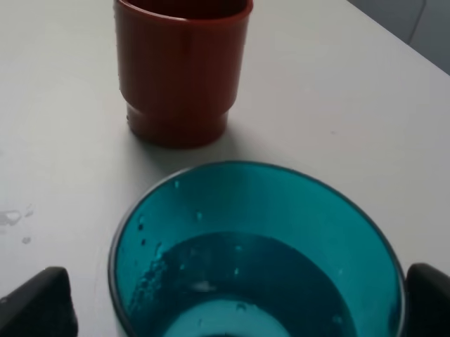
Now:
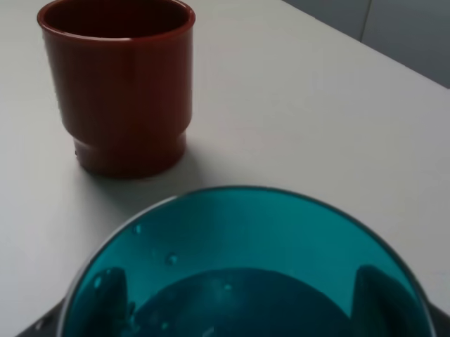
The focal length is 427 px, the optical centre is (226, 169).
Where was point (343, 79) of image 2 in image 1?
[385, 80]
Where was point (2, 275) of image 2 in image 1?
[56, 214]
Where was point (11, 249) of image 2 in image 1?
[65, 194]
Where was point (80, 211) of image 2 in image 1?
[126, 170]
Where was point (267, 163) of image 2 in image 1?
[299, 150]
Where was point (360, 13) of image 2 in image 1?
[412, 16]
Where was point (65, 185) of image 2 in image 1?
[115, 146]
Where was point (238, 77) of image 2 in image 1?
[282, 66]
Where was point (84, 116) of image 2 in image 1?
[141, 86]
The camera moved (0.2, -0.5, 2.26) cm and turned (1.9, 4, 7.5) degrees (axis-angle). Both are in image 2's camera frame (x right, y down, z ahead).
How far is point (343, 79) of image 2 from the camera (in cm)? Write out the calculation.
Same point in image 1: (385, 80)
Lens distortion: small
Without the rotation = (385, 80) rotated by (-1.9, -4, -7.5) degrees = (339, 79)
Disparity in x = 339 − 343 = -4 px, too small to triangulate
Depth by eye ≈ 39.2 cm
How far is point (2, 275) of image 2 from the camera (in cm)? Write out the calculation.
Same point in image 1: (56, 214)
Lens distortion: small
Without the rotation = (56, 214) rotated by (-1.9, -4, -7.5) degrees = (28, 255)
Disparity in x = 28 − 2 = 26 px
Pixels from centre = 28 − 226 = -198 px
Depth = (focal length × move right − pixels from centre × move ahead) / disparity = (427 × 0.2 − (-198) × 2.26) / 26 = (85.4 − (-447.48)) / 26 = 532.88 / 26 = 20.5 cm
